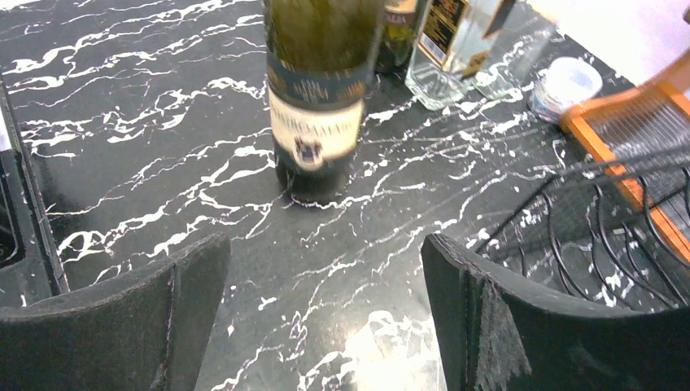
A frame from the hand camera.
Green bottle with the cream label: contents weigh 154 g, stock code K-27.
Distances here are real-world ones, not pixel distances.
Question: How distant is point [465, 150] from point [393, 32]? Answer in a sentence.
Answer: They're about 6.1in apart.

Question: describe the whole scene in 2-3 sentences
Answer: Two dark gripper fingers reach in over a black countertop with white marble-like veins. A green glass bottle with a cream label stands ahead of them, with its top out of frame and other glass containers behind it. On the right are a small whitish tub, an orange-framed item and a black wire rack, and part of a black object shows at the left edge.

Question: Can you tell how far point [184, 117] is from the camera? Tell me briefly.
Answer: Maybe 15.2in.

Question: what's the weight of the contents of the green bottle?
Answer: 154 g

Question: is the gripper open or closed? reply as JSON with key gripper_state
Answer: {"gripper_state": "open"}

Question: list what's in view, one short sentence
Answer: There's a green glass bottle with a cream label, more glass bottles behind it, a small whitish tub, an orange-framed item, a black wire rack, a black object at the left edge and two dark gripper fingers.

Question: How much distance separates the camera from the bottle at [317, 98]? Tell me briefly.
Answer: Close to 9.1in.

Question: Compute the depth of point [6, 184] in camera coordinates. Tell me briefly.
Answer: Roughly 12.9in.

